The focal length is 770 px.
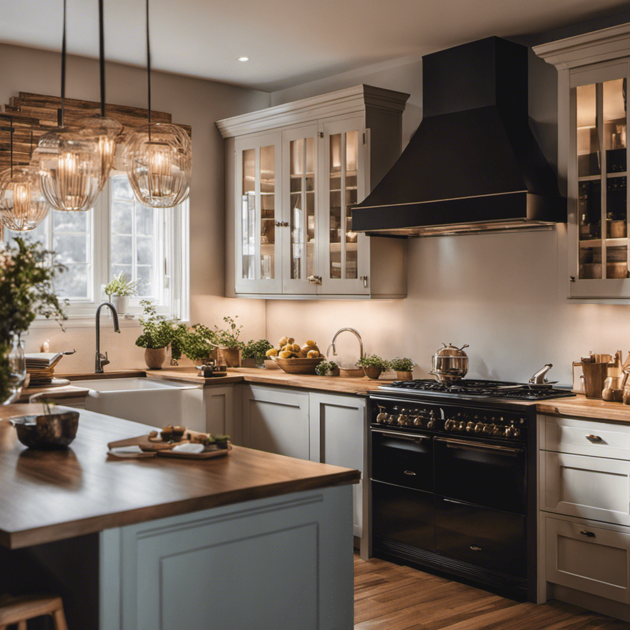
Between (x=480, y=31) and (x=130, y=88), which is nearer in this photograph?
(x=480, y=31)

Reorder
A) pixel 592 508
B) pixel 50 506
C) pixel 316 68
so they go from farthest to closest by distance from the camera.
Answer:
1. pixel 316 68
2. pixel 592 508
3. pixel 50 506

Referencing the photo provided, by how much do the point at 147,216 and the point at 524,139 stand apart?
2735 mm

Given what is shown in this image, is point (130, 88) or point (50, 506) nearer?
point (50, 506)

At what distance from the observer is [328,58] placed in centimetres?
499

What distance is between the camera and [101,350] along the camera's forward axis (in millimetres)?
5230

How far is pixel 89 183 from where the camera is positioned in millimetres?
2525

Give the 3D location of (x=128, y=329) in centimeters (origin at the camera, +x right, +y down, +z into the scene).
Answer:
(-129, 10, 536)

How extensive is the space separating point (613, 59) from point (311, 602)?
2837mm

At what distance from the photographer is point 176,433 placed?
278cm

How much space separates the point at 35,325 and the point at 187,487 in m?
3.11

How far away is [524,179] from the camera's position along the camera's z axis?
377 centimetres

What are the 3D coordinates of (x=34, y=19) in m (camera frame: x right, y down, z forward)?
(-1.55, -1.63, 4.29)

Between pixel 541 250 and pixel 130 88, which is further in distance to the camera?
pixel 130 88

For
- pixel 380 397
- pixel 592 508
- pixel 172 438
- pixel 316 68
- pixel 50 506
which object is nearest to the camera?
pixel 50 506

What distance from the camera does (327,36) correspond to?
179 inches

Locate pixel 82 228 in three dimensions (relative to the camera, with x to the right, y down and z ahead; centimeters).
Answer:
(-157, -58, 523)

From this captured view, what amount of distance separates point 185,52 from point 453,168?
196 centimetres

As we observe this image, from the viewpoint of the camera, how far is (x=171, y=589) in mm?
2043

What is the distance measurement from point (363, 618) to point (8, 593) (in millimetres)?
1584

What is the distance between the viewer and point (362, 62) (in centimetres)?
507

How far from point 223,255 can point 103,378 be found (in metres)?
1.36

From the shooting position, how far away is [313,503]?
2350mm
